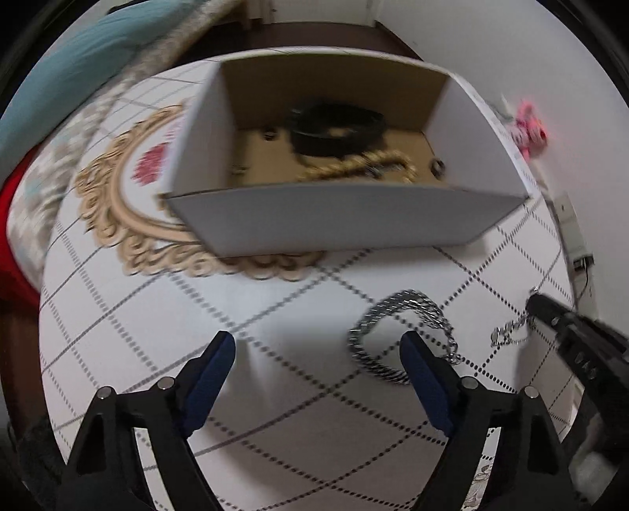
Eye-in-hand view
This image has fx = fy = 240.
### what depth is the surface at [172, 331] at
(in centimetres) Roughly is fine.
13 centimetres.

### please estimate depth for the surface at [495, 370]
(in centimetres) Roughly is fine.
13 centimetres.

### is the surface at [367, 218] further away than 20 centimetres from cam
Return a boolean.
False

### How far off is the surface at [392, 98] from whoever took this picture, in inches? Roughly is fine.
6 inches.

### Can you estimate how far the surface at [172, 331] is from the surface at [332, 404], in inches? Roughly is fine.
4 inches.

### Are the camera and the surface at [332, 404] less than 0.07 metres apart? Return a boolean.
False

